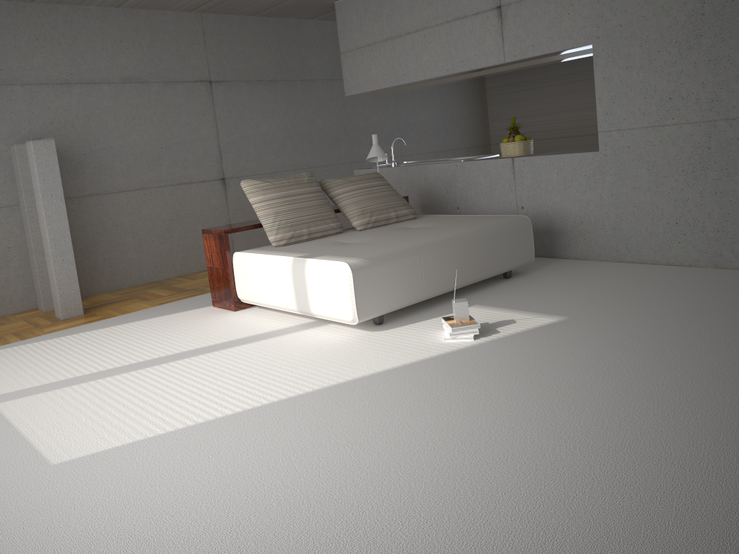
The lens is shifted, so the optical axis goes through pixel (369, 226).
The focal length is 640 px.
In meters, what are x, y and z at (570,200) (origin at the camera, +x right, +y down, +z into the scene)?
(1.91, -0.25, 6.06)

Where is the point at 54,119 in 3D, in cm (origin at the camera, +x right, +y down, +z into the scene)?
(-334, -113, 676)

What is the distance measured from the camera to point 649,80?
5335 millimetres

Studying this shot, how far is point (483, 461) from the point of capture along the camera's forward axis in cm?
251

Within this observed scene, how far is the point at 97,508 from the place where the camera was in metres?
2.48

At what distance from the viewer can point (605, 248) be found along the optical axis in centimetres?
588

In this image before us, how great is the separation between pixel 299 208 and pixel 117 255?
278cm

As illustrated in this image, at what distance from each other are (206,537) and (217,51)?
6792 millimetres

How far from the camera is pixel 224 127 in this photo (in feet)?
26.5

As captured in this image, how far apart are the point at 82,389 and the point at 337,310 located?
1682mm

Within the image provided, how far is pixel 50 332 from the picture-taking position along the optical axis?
5531mm

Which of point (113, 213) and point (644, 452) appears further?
point (113, 213)

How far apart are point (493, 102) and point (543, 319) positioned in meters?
7.82

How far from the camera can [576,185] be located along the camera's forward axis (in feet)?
19.7

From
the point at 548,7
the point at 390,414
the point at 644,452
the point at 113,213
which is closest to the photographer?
the point at 644,452

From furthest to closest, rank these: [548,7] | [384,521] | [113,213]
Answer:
[113,213] → [548,7] → [384,521]

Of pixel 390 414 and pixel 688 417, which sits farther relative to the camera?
pixel 390 414

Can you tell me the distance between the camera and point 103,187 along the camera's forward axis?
7.11 meters

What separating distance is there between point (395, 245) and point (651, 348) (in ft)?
6.41

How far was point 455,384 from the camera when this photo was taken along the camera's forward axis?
11.0 feet

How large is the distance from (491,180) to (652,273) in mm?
1993

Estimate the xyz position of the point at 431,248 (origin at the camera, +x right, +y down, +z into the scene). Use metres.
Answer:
(0.47, 0.17, 4.83)

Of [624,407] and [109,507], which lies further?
[624,407]
